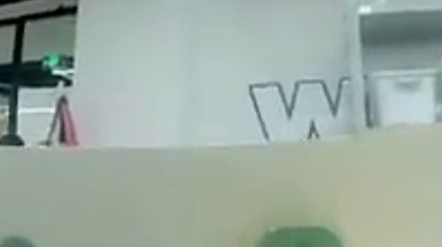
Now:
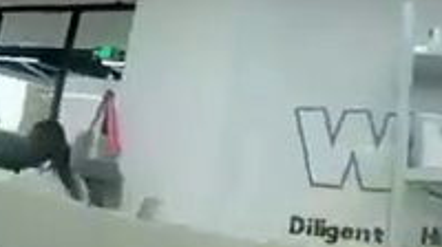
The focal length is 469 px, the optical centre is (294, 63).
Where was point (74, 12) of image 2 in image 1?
[18, 24]
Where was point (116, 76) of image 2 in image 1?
[66, 82]
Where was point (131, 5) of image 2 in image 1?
[73, 8]
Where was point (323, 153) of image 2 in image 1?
[282, 126]
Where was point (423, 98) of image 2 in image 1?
[374, 58]
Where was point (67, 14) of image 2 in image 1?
[12, 27]
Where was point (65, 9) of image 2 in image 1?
[9, 23]
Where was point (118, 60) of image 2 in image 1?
[67, 67]
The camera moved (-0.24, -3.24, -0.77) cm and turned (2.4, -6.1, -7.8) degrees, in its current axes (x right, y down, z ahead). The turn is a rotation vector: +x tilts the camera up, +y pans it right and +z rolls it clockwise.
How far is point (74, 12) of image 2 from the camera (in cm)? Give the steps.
Match in image 1: (18, 24)
Lens distortion: too large to triangulate
Depth by eye ≈ 377.4 cm
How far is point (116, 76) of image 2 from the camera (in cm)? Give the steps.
Match in image 1: (66, 82)
Lens distortion: too large to triangulate
Depth by eye ≈ 364.3 cm
